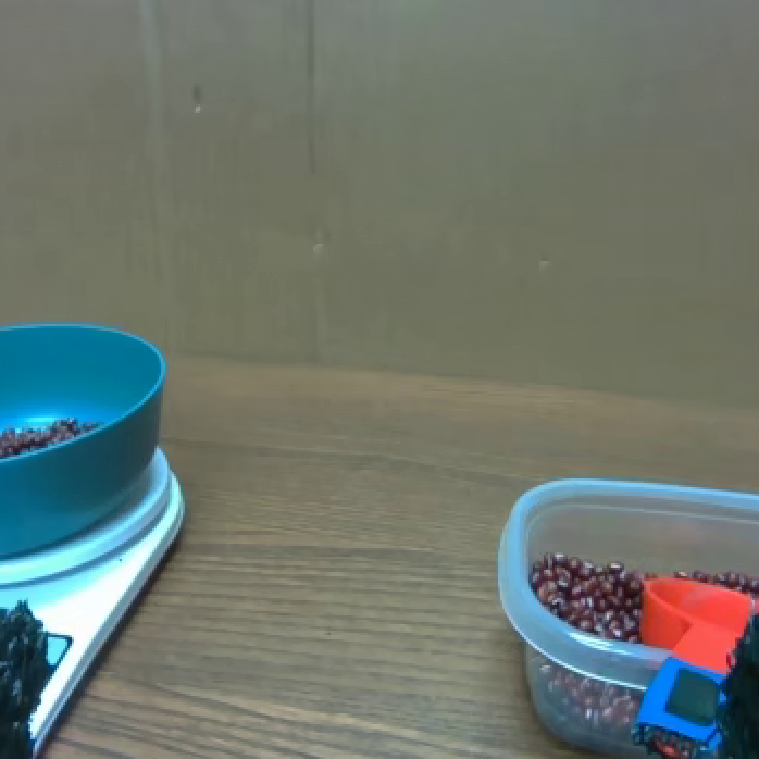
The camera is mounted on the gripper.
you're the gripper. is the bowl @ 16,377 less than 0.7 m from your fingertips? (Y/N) Y
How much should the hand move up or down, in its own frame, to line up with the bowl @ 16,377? down by 0.102 m
